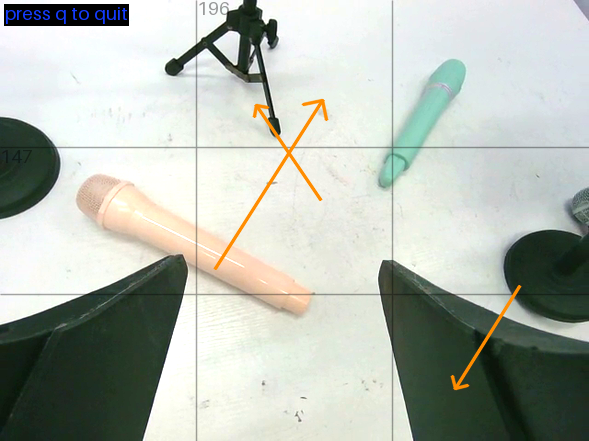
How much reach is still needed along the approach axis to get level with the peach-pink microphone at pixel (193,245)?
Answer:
For the fingertips to be even with the peach-pink microphone at pixel (193,245), the arm must advance 11.1 cm.
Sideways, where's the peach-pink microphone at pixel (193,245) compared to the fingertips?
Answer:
I need to move sideways to line up with the peach-pink microphone at pixel (193,245), and the move is 8.7 cm to the left.
